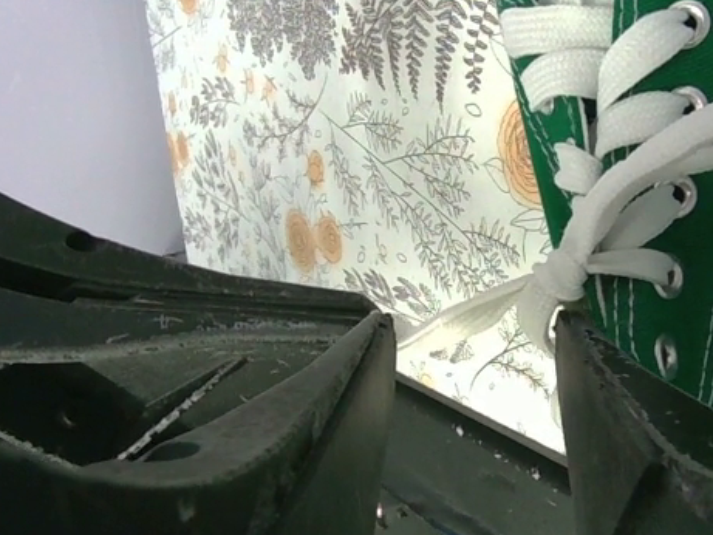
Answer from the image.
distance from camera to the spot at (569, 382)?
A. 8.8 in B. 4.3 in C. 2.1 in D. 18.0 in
B. 4.3 in
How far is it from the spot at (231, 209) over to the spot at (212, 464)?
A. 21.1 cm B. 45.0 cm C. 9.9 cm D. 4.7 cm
B. 45.0 cm
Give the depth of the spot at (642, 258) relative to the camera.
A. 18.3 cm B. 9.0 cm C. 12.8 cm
C. 12.8 cm
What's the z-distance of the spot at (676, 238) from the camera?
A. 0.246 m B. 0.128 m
B. 0.128 m
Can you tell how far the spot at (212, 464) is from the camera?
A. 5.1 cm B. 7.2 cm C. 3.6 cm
B. 7.2 cm
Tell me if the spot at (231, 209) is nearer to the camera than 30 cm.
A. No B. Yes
A. No
